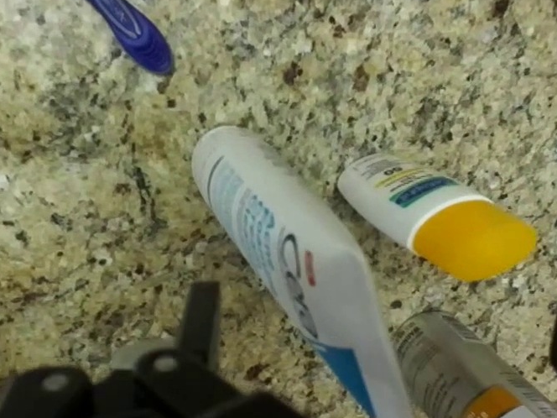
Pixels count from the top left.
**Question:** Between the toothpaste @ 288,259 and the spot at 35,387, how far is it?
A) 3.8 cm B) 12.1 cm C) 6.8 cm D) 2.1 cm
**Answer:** C

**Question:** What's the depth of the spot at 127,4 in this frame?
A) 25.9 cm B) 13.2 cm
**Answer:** A

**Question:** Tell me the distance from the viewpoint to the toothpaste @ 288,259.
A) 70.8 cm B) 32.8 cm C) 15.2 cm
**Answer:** C

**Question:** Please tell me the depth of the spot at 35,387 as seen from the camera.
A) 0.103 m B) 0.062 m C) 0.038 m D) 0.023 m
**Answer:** A

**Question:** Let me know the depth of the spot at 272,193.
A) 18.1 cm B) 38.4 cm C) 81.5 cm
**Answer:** A

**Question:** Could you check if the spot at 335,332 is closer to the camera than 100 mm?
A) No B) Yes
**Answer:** A

